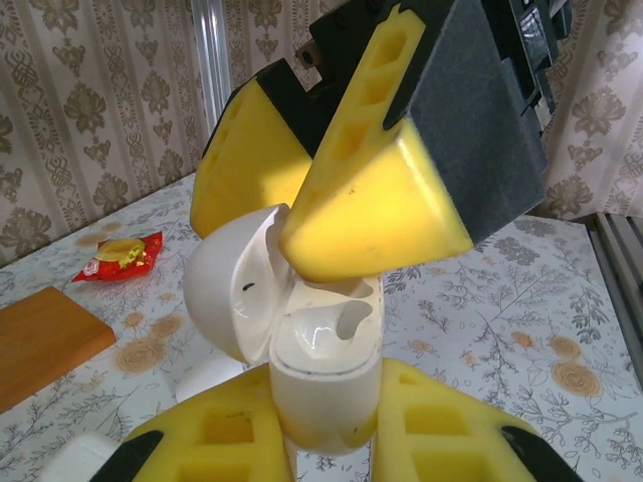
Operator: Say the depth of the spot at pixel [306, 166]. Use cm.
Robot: Its depth is about 16.1 cm.
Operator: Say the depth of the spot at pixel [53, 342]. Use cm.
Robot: Its depth is about 35.7 cm.
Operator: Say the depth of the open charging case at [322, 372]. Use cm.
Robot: Its depth is about 6.2 cm.
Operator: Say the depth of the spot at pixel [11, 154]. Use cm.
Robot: Its depth is about 49.2 cm.
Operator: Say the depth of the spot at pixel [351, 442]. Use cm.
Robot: Its depth is about 6.9 cm.
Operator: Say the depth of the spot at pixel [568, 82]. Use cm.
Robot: Its depth is about 57.4 cm.
